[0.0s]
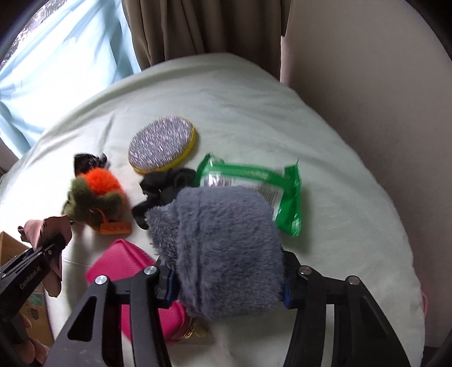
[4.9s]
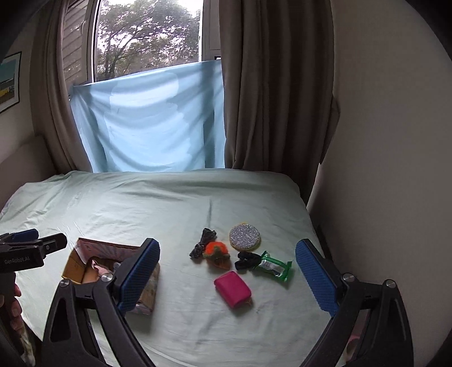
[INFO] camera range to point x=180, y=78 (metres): 0.805
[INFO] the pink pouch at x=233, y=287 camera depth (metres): 0.387
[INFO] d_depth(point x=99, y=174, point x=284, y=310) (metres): 0.551
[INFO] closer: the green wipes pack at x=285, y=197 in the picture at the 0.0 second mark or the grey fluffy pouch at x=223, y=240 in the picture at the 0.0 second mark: grey fluffy pouch
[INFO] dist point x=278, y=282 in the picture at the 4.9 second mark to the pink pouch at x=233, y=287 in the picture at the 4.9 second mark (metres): 0.141
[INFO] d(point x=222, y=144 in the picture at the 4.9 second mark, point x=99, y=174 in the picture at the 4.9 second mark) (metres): 0.830
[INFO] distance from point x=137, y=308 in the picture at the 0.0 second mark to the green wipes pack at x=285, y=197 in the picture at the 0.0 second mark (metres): 0.125
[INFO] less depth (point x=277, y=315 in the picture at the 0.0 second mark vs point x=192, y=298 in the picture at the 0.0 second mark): point x=192, y=298 in the picture at the 0.0 second mark
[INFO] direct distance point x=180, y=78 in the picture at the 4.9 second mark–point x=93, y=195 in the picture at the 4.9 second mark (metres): 0.819
